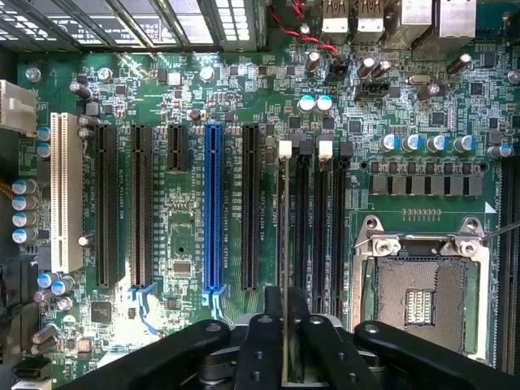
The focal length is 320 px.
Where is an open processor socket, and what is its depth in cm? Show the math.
Location: (422, 301)
Edge pixels: (352, 283), (489, 289)
Apparent span = sqrt((489 - 352)^2 + (289 - 283)^2) = 137 px
Real span: about 7.6 cm
Depth = focal length * real span / apparent span = 320 * 7.6 / 137 = 17.8 cm
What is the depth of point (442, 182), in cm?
17.2
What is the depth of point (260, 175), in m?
0.181
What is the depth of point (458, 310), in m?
0.177
